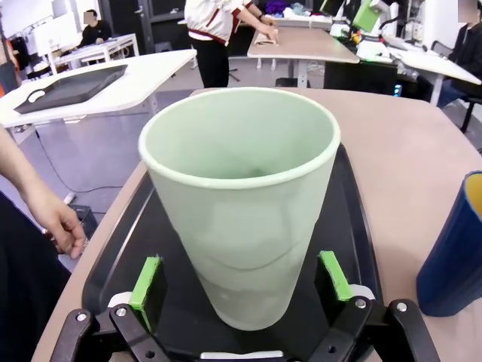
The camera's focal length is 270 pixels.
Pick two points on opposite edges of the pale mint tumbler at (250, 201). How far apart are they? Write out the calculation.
Actual span ≈ 7.4 cm
Edges: (178, 234), (332, 164)
Span in the image = √((332 - 178)² + (234 - 164)²) = 169 px
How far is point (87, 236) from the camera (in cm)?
140.4
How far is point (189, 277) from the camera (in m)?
0.24
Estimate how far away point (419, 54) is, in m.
1.45
